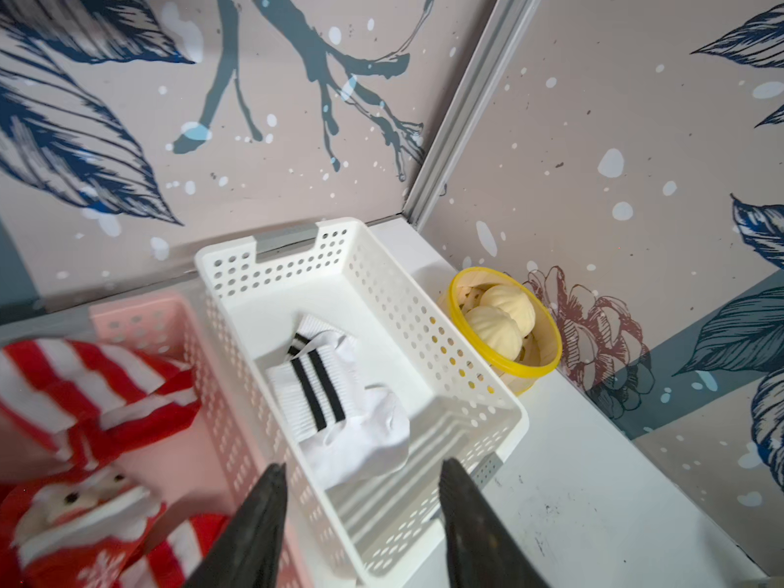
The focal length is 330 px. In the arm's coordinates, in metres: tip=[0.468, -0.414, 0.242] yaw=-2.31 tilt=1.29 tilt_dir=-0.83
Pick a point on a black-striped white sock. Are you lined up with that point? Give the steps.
Black-striped white sock: pixel (329, 402)
Spot straight below the gripper: (266, 582)
Offset right in the picture ≈ 0.029 m
Offset up in the picture ≈ 0.114 m
Picture right, in the arm's axes = (cos(yaw), sin(yaw)) = (cos(-2.31), sin(-2.31)) = (-0.674, -0.739)
Picture up, in the arm's axes = (-sin(yaw), cos(yaw)) = (0.739, -0.674)
Move = offset right × picture right + offset up × picture up = 0.029 × (-0.674, -0.739) + 0.114 × (0.739, -0.674) = (0.065, -0.098) m
Goal = tip + move = (0.468, -0.414) + (0.065, -0.098) = (0.533, -0.512) m
Distance to move = √(0.065² + (-0.098)²) = 0.118 m
Lined up (within 0.02 m)? 0.118 ≥ 0.02, so no
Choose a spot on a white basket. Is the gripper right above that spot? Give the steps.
White basket: pixel (405, 306)
Spot straight below the gripper: (266, 582)
Offset right in the picture ≈ 0.112 m
Offset up in the picture ≈ 0.239 m
Picture right, in the arm's axes = (cos(yaw), sin(yaw)) = (cos(-2.31), sin(-2.31)) = (-0.674, -0.739)
Picture up, in the arm's axes = (-sin(yaw), cos(yaw)) = (0.739, -0.674)
Move = offset right × picture right + offset up × picture up = 0.112 × (-0.674, -0.739) + 0.239 × (0.739, -0.674) = (0.101, -0.244) m
Goal = tip + move = (0.468, -0.414) + (0.101, -0.244) = (0.569, -0.658) m
Distance to move = √(0.101² + (-0.244)²) = 0.264 m
Lined up (within 0.02 m)? 0.264 ≥ 0.02, so no
